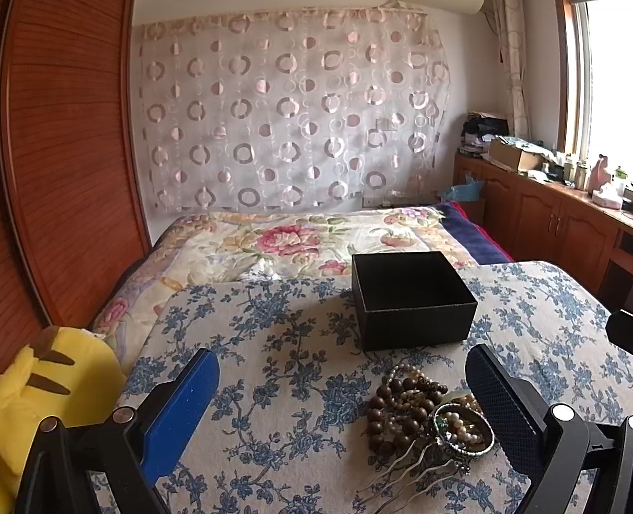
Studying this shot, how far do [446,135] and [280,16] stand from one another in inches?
60.38

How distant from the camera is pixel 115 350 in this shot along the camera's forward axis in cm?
60.8

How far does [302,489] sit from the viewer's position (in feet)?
0.626

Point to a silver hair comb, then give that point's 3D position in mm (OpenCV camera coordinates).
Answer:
(409, 478), at (70, 177, 191)

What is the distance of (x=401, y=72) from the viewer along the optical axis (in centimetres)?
187.0

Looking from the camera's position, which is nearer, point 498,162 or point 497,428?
point 497,428

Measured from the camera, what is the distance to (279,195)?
7.290 feet

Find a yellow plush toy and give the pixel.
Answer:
[44,403]

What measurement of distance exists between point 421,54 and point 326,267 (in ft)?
6.059

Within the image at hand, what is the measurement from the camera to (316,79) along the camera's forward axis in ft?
6.152

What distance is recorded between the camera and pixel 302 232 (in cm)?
137.1

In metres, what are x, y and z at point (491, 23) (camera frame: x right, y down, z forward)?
(1.370, -1.944, 1.656)

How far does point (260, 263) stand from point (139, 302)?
0.452 meters

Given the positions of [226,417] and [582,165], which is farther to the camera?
[582,165]

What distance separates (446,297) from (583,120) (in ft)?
6.867

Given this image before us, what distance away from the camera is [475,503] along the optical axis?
0.156 metres

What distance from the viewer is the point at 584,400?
20.9 centimetres

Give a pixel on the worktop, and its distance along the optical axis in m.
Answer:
[269, 333], 0.365 m

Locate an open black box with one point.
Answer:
[411,300]

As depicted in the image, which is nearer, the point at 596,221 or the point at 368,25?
the point at 596,221

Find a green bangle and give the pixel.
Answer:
(464,430)

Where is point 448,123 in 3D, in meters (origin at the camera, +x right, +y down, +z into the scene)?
(0.999, -1.046, 2.068)
